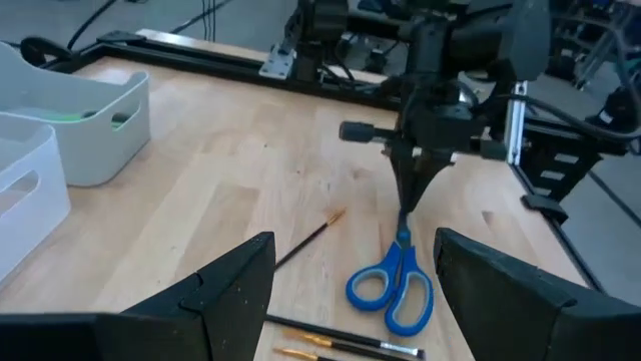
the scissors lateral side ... right
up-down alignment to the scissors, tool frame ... 123 mm down
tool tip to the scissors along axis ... 175 mm
